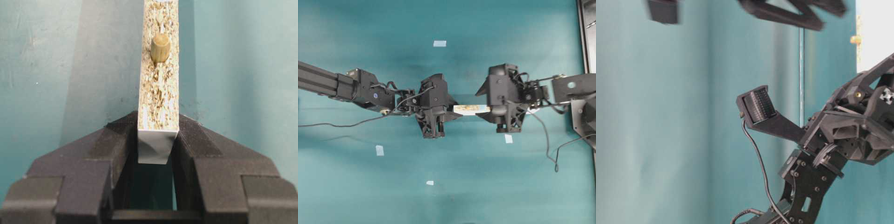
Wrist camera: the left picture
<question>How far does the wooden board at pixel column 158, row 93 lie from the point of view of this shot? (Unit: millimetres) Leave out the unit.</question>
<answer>116</answer>
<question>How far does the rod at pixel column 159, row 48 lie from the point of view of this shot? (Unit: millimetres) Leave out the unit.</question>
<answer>126</answer>
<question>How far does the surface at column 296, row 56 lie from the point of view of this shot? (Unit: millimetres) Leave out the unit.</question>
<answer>189</answer>
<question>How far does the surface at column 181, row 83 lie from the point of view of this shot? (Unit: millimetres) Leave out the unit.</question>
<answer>178</answer>
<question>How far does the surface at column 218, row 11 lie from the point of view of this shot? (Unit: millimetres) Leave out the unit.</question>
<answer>199</answer>
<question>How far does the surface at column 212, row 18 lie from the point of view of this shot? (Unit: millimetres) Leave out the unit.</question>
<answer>196</answer>
